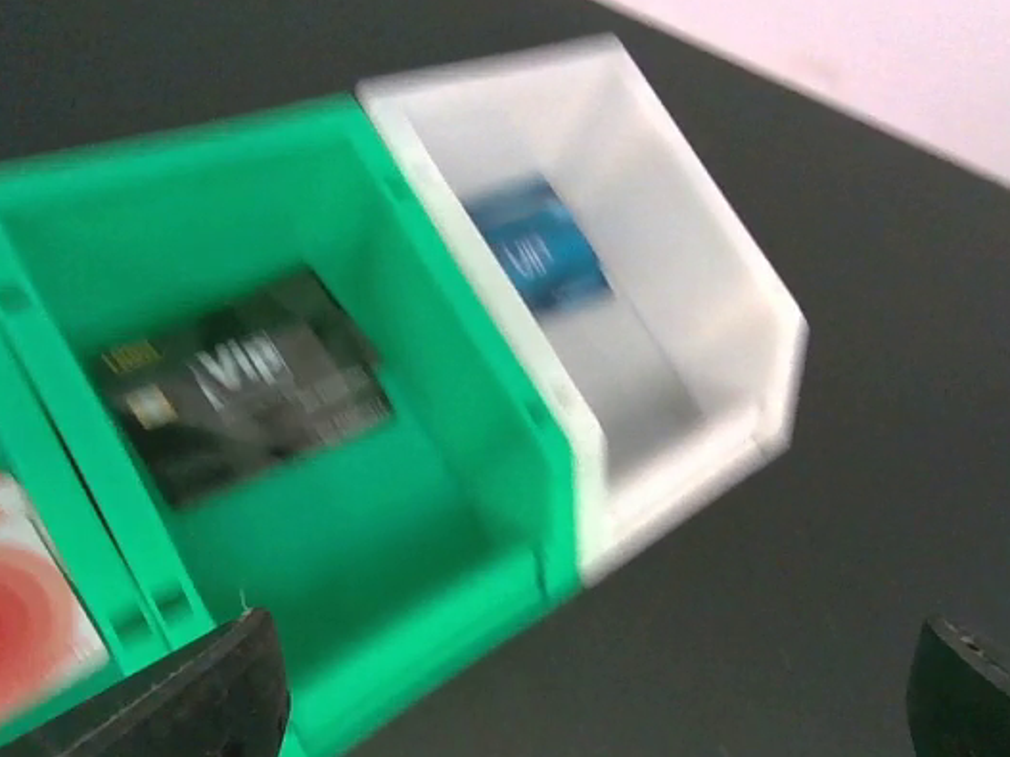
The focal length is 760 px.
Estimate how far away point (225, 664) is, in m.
0.081
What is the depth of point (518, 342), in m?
0.242
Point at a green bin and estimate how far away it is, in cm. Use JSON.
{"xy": [403, 549], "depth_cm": 28.1}
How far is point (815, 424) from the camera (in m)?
0.391
